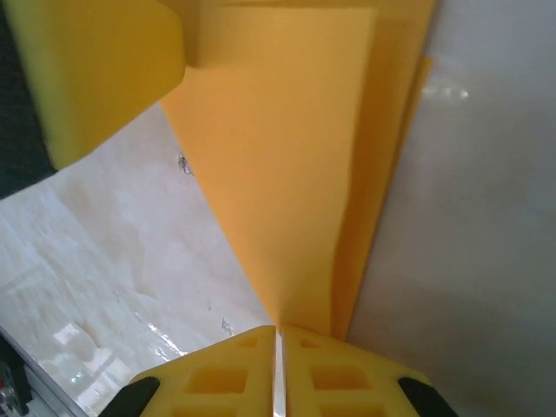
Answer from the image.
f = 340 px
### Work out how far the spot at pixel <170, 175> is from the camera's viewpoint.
Around 4.2 inches.

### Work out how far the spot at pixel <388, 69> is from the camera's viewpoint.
Around 2.4 inches.

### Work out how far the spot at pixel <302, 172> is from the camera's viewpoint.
Around 3.0 inches.

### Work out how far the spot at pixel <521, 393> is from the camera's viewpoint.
Around 2.6 inches.

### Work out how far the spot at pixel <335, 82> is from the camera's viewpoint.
Around 2.6 inches.

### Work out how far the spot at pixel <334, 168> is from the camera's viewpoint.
Around 2.8 inches.

